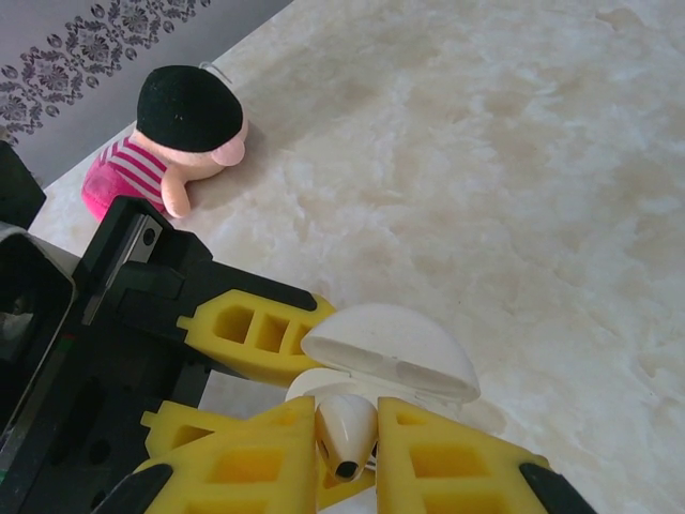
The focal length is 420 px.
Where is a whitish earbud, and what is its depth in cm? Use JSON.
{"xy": [346, 417], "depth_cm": 8.3}
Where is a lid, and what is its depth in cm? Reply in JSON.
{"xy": [375, 342], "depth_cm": 10.5}
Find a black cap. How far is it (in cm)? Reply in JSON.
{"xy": [188, 111], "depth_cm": 37.0}
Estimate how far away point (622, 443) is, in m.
0.242
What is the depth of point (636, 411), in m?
0.247
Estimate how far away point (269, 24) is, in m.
0.556
